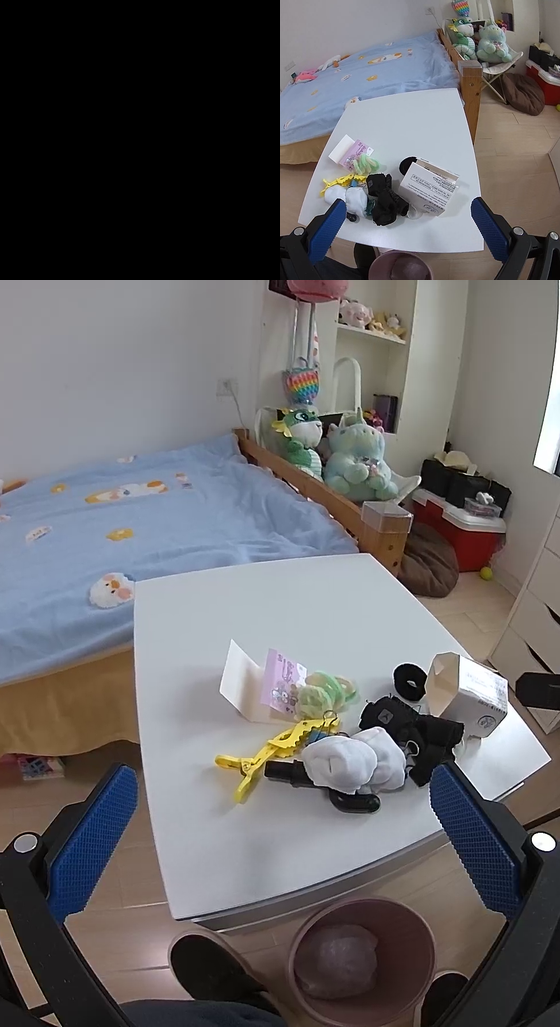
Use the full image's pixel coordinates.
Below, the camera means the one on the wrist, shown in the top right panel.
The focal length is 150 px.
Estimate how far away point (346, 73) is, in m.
0.944
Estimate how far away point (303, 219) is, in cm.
23.6
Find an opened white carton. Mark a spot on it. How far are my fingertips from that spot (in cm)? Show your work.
Where the fingertips would meet: at (409, 199), depth: about 12.9 cm
Opened white carton: at (428, 189), depth: about 17.5 cm
Forward = object depth - fingertip depth = 17.5 - 12.9 = 4.6 cm
Right of the fingertips: about 2.4 cm
Down from the fingertips: about 0.1 cm
Straight-line distance = sqrt(forward^2 + right^2 + down^2) = sqrt(4.6^2 + 2.4^2 + 0.1^2) = 5.2 cm
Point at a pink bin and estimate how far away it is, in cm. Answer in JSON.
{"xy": [401, 278], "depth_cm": 46.6}
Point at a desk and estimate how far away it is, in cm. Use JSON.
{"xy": [407, 117], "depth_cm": 33.5}
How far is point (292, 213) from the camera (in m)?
0.818
